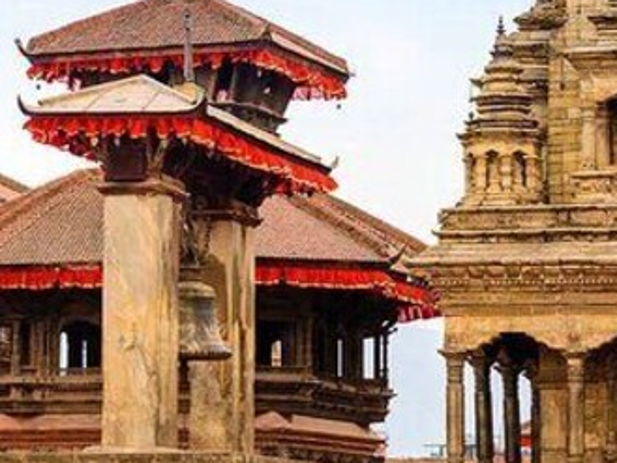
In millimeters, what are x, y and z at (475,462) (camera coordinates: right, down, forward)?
(2654, 3674, 50188)

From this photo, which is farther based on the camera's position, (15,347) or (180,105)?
(15,347)

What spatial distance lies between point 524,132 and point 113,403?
13.6 meters

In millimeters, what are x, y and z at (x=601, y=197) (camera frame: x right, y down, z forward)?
(4410, -511, 47596)

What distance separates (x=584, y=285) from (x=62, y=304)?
10670 millimetres

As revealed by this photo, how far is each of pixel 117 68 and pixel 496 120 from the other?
8044 mm

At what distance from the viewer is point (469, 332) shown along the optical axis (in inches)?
1861

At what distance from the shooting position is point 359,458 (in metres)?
55.9

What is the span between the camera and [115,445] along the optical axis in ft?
121

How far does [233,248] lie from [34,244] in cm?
1385

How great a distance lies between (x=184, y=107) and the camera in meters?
36.8

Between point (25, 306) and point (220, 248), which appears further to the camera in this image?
point (25, 306)

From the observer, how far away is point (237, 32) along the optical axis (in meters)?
52.8

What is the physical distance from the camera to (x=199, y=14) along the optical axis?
2126 inches

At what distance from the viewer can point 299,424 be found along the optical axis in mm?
53908

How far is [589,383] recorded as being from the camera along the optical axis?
48.0m

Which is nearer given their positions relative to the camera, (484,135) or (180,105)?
(180,105)

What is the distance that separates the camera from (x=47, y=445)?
5321 cm

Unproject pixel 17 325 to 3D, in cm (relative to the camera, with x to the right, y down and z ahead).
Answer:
(-501, 162, 5393)

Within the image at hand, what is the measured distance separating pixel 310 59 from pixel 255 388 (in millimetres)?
5875

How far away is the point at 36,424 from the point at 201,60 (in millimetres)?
6781
